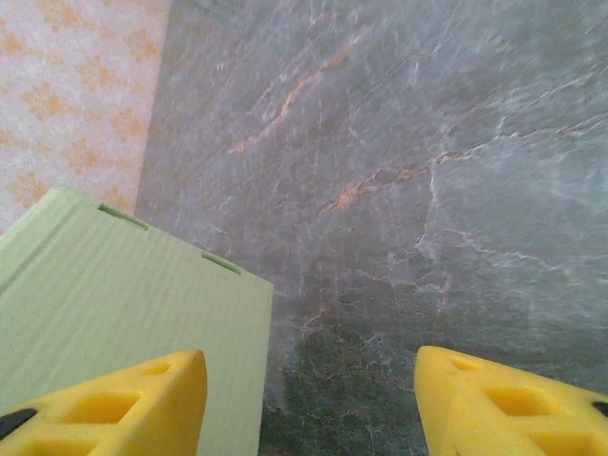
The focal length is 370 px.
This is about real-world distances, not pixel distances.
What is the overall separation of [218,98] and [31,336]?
0.36 metres

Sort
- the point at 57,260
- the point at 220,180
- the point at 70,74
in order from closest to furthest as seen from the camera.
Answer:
1. the point at 57,260
2. the point at 220,180
3. the point at 70,74

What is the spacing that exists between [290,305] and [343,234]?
70 mm

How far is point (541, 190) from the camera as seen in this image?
143 millimetres

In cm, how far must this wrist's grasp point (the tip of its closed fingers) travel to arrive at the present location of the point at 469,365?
3.8

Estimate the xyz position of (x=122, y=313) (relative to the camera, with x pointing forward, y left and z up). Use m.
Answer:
(0.124, 0.062, -0.030)

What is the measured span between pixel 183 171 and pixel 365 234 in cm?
33.6

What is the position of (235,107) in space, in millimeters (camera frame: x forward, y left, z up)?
(376, 74, 119)

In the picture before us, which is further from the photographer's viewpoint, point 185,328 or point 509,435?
point 185,328

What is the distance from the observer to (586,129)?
134 mm

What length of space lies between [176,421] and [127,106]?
2.296ft

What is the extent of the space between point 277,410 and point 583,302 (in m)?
0.20

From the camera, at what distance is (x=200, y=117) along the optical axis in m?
0.45

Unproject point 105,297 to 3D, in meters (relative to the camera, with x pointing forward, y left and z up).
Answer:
(0.124, 0.068, -0.024)

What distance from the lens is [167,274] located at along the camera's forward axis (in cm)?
14.5

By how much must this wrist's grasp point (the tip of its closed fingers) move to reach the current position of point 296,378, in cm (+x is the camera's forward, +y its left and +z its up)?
(15.2, 0.8, -6.7)

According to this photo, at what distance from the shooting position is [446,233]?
173mm

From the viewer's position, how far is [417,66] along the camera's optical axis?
19.9 centimetres

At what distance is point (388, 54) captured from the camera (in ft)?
0.71

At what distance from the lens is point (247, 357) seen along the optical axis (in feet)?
0.47

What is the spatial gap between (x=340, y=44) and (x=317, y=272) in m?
0.16

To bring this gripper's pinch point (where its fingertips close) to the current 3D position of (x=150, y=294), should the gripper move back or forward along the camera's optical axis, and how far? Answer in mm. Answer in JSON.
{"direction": "forward", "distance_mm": 42}

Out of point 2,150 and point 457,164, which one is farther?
point 2,150

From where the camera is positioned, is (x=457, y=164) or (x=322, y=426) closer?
(x=457, y=164)

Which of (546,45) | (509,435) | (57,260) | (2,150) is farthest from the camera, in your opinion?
(2,150)

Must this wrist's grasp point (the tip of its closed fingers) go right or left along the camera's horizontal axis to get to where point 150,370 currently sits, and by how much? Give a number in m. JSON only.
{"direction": "left", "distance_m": 0.034}

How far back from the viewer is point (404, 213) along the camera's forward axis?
0.636ft
